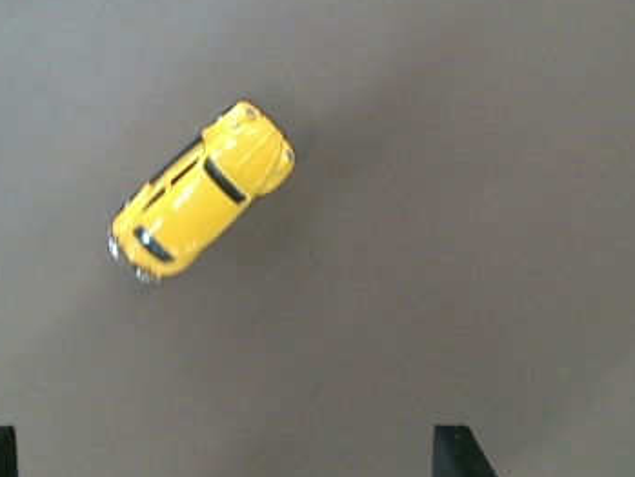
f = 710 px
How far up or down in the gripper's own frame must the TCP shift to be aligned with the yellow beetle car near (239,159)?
up 5 cm
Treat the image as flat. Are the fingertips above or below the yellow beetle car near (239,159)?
below
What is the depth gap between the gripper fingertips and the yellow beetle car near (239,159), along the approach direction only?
21 cm
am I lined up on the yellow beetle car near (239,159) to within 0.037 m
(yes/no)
no
